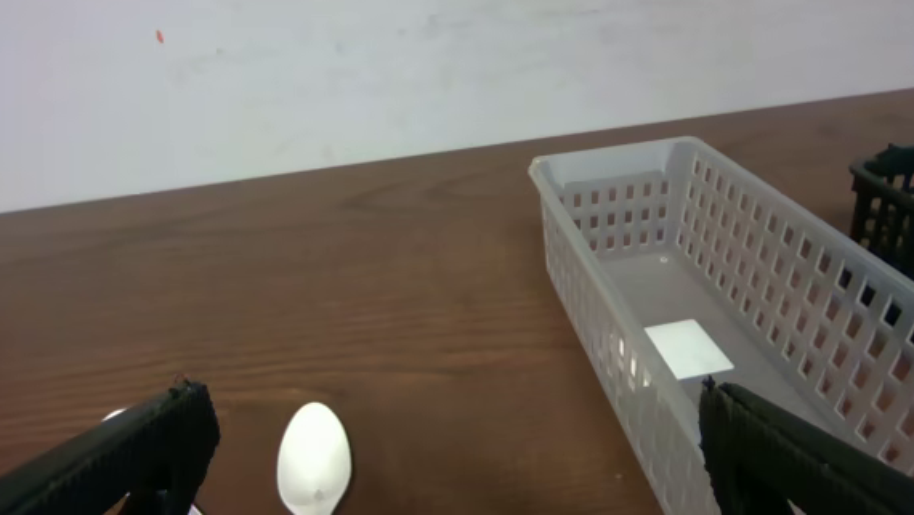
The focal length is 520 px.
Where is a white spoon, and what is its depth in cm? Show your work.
Pixel: (313, 459)
Edge pixels: (278, 458), (350, 458)
Apparent size = 350 - 278 = 72 px
Physical size ≈ 4.0 cm
Depth = focal length × physical size / apparent size = 520 × 4.0 / 72 = 28.9 cm
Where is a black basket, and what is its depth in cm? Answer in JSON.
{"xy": [905, 227], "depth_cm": 31.9}
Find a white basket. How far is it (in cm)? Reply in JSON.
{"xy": [680, 243], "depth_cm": 40.9}
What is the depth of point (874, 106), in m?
0.626
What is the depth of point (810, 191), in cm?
47.4
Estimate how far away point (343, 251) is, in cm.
45.7
